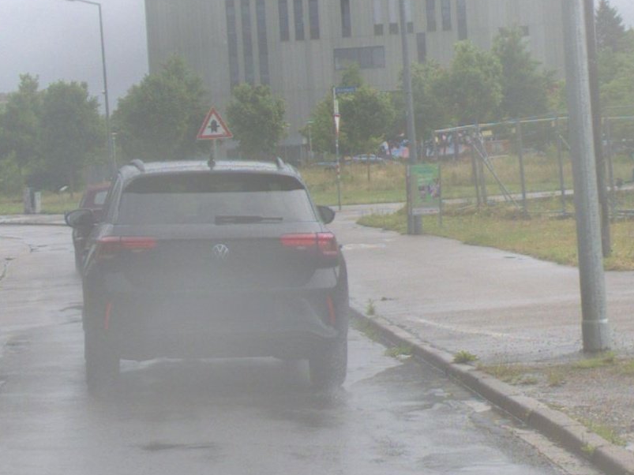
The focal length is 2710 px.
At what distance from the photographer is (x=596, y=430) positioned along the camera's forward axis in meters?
13.7

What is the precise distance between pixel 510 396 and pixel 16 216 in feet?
10.9

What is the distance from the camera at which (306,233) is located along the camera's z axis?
17.2 meters

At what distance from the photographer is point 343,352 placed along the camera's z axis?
56.7 ft

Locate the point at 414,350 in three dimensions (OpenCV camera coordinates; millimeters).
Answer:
(751, 873, 20940)

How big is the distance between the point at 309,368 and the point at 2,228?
7.05 feet

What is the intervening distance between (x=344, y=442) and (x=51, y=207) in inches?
94.4

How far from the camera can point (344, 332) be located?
17260 mm

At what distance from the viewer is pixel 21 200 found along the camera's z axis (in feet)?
56.1

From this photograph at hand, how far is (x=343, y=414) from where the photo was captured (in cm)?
1717

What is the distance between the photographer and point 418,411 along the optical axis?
17.2 metres

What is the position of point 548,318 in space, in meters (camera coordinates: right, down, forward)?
(1.92, 0.66, 22.48)

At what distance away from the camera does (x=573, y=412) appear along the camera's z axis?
14827mm

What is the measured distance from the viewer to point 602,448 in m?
12.9

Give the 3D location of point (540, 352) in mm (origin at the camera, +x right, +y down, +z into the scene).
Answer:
(1499, 767, 18186)
